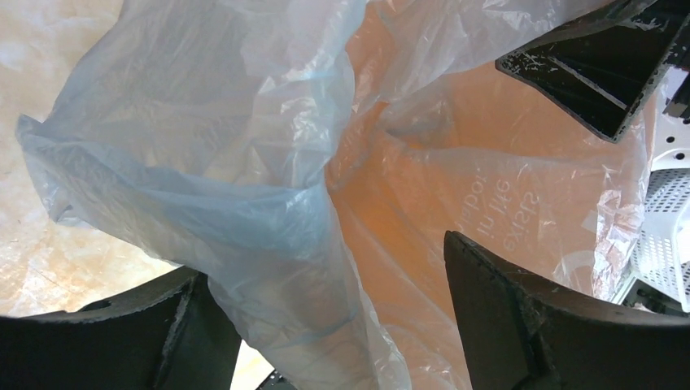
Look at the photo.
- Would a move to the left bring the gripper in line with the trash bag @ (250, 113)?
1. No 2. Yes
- 2
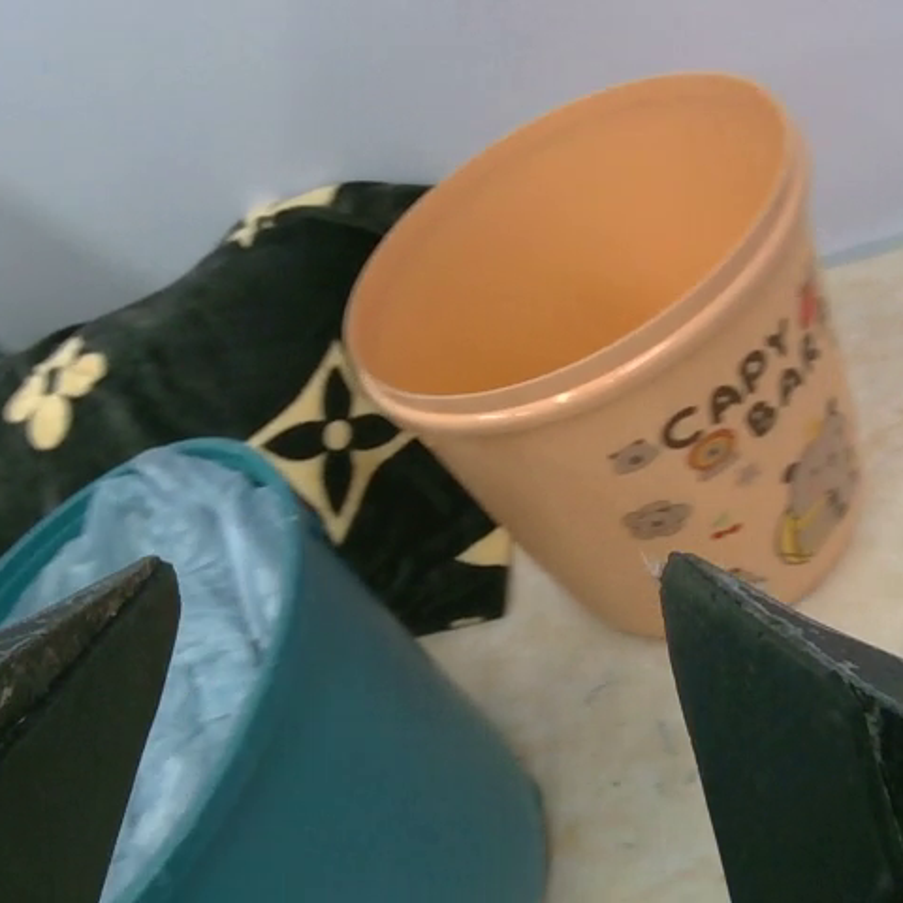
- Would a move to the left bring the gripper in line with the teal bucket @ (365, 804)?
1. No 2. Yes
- 2
